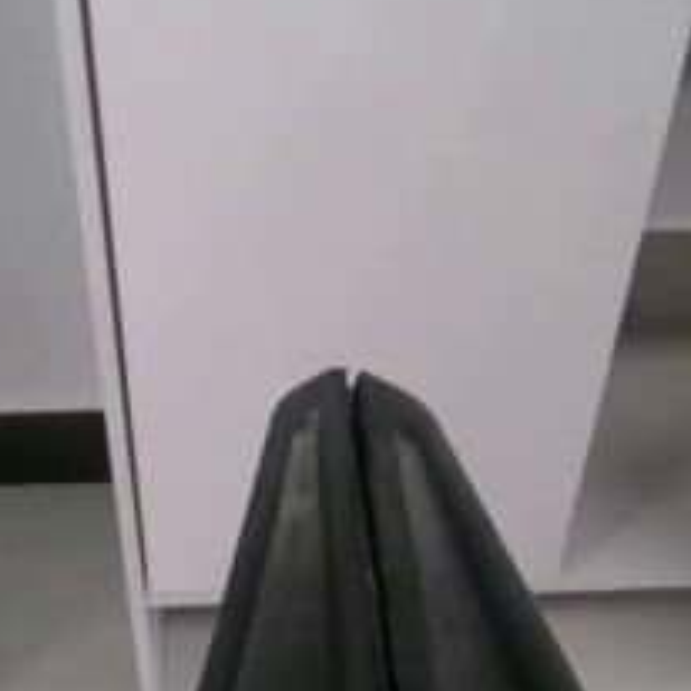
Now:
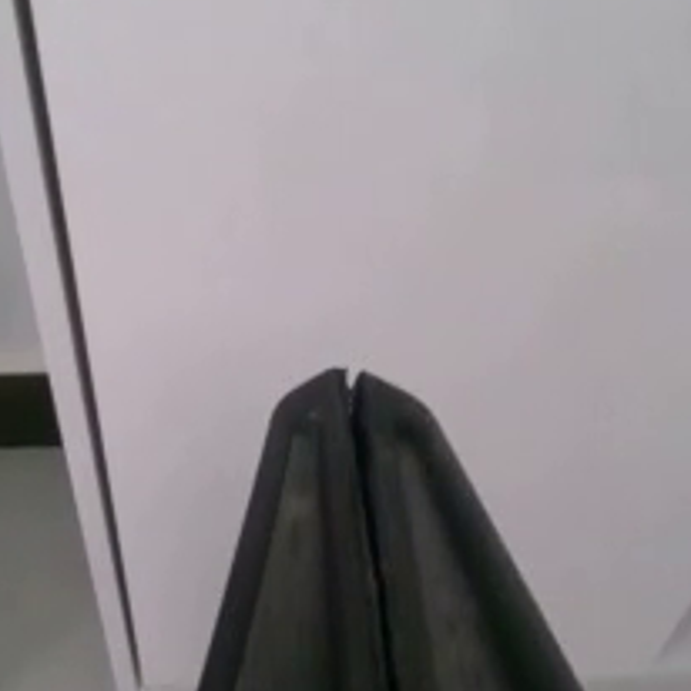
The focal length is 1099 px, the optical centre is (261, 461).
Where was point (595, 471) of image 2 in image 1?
[478, 371]
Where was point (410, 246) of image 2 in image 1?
[324, 177]
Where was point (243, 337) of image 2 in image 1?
[217, 251]
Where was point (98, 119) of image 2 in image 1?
[122, 85]
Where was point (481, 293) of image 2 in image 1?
[375, 214]
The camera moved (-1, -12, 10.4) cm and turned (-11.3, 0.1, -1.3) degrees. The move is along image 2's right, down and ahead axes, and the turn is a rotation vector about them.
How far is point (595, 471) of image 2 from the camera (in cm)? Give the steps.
In image 1: (478, 371)
Lens distortion: small
With the camera's turn undone = (478, 371) rotated by (11.3, -0.1, 1.3) degrees = (488, 152)
Disparity in y = 152 - 471 = -319 px
Pixels from centre = 152 - 461 = -309 px
Depth = (focal length · move down - pixels from centre · move ahead) / disparity = (1099 · (-12) - (-309) · 10.4) / (-319) = (-13188 - (-3213.6)) / (-319) = -9974.4 / (-319) = 31.3 cm
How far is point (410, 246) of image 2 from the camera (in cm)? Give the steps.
In image 1: (324, 177)
Lens distortion: small
With the camera's turn undone = (324, 177) rotated by (11.3, -0.1, 1.3) degrees = (336, -68)
Disparity in y = -68 - 246 = -314 px
Pixels from centre = -68 - 461 = -529 px
Depth = (focal length · move down - pixels from centre · move ahead) / disparity = (1099 · (-12) - (-529) · 10.4) / (-314) = (-13188 - (-5501.6)) / (-314) = -7686.4 / (-314) = 24.5 cm
